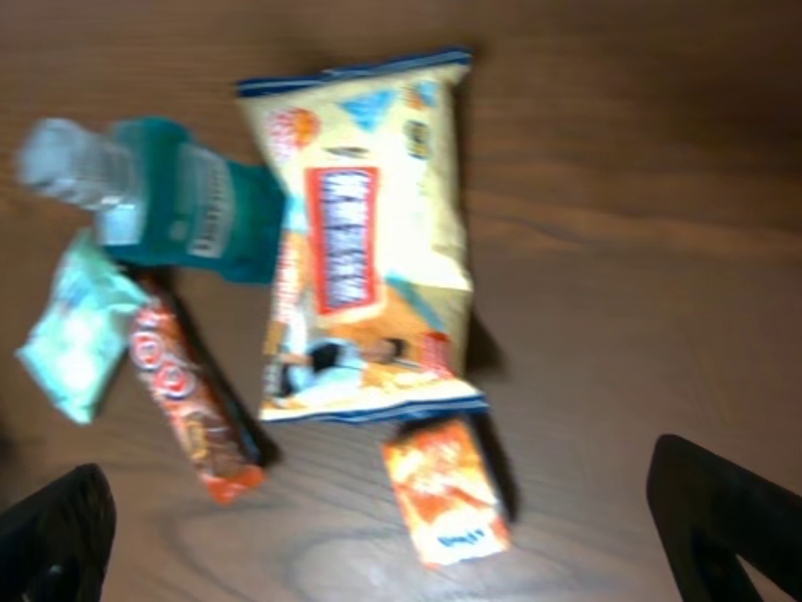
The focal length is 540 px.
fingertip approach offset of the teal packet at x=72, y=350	263 millimeters
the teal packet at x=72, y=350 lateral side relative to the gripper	left
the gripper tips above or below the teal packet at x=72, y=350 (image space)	below
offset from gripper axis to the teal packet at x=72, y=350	left: 209 millimeters, then down: 123 millimeters
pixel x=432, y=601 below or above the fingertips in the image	below
